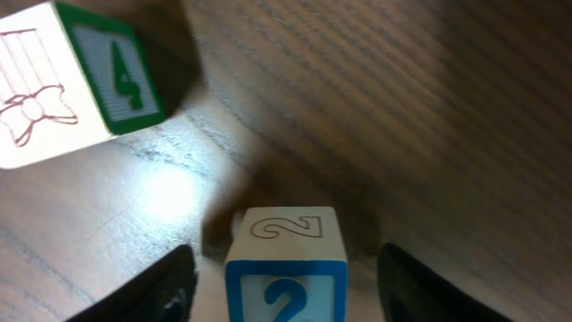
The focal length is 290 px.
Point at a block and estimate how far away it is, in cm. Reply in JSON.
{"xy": [287, 262], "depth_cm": 6.7}
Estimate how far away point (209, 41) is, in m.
0.085
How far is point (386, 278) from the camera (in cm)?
8.3
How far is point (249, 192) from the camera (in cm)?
9.7
